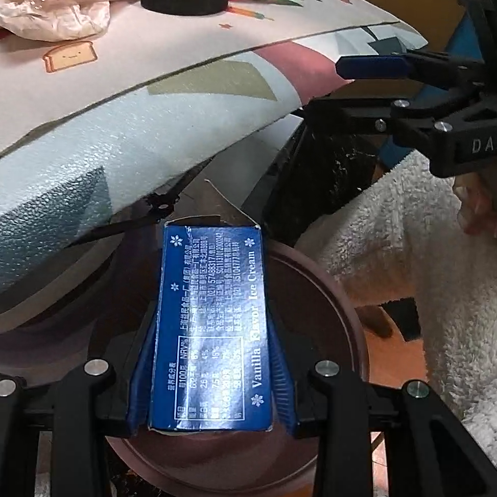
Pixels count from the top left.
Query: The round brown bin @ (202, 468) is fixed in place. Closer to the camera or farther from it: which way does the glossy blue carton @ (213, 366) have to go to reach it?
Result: farther
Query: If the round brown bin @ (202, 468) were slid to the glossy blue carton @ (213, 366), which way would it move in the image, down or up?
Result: up
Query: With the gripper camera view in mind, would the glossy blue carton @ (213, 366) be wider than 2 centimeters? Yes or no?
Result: yes
